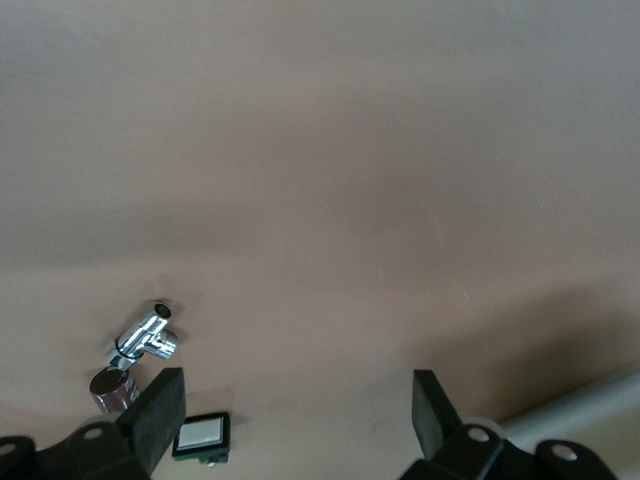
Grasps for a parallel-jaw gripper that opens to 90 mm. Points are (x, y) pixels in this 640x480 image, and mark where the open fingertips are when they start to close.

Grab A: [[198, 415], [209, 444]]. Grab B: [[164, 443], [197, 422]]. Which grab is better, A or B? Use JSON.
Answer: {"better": "A", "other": "finger_hits_object"}

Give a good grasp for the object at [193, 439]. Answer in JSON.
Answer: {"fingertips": [[165, 438], [242, 421]]}

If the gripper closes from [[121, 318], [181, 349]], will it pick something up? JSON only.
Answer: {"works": true}

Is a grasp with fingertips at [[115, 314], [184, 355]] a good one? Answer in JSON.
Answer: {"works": true}

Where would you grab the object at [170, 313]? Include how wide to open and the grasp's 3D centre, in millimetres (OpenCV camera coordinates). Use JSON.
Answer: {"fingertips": [[118, 316], [182, 353]], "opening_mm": 59, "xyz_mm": [-136, 72, 305]}

